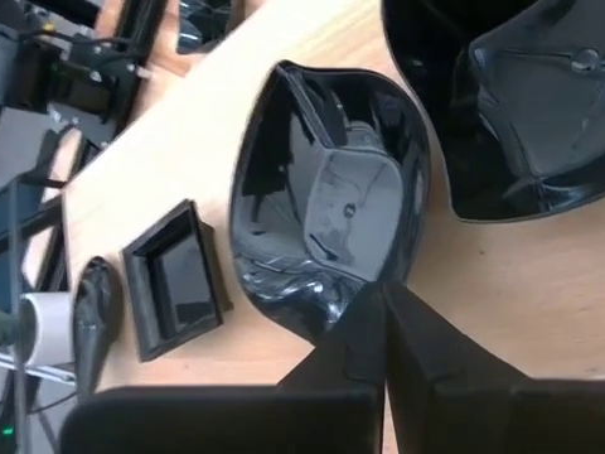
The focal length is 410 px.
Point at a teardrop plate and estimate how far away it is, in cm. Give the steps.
Pixel: (92, 314)
Edges: (98, 257), (98, 384)
Apparent size = 384 - 257 = 127 px
Real size ≈ 7.6 cm
Depth = focal length * real size / apparent size = 410 * 7.6 / 127 = 24.5 cm
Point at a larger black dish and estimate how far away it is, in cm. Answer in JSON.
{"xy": [586, 102], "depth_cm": 11.9}
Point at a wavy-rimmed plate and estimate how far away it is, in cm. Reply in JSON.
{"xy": [327, 207], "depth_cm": 14.7}
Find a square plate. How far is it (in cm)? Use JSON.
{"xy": [175, 280], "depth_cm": 20.1}
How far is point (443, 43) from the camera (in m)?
0.134
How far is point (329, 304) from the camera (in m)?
0.135
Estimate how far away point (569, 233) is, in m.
0.121
